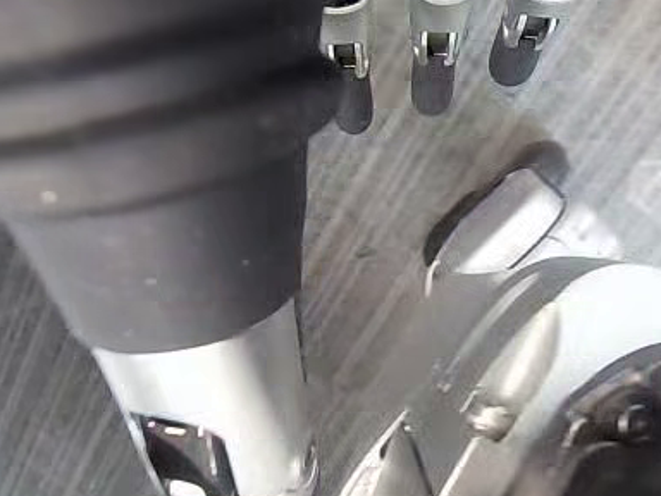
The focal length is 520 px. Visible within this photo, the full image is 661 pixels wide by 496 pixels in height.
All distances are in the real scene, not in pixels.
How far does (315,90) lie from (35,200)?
0.109 feet

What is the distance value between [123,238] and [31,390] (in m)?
0.890

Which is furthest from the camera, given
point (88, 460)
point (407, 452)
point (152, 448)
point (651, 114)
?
point (88, 460)

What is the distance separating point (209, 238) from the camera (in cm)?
6.6

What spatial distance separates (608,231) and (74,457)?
0.823 m

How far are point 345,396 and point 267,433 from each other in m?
0.606

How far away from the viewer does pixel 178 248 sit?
2.55 inches

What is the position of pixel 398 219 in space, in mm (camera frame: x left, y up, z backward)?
(-81, 33, -613)

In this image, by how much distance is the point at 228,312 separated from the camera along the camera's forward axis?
0.072m

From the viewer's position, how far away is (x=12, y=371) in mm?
814

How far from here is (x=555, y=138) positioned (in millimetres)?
559

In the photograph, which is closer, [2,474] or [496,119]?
[496,119]

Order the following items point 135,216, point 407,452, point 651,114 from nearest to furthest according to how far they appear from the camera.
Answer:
point 135,216 → point 407,452 → point 651,114

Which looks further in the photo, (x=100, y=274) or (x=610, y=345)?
(x=610, y=345)

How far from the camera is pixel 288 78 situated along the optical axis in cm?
6.2

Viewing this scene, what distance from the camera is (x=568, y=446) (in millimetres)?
93

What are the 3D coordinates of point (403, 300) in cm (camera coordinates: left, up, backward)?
(-8.9, -6.4, -62.5)

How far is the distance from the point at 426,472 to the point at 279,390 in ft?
0.251

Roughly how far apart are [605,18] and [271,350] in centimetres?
59.2

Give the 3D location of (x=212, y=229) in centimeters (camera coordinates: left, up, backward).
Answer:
(1.4, 0.2, -6.5)

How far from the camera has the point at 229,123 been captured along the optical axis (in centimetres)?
5.9

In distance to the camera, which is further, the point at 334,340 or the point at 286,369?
the point at 334,340

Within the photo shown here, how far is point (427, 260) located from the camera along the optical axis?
0.610 metres
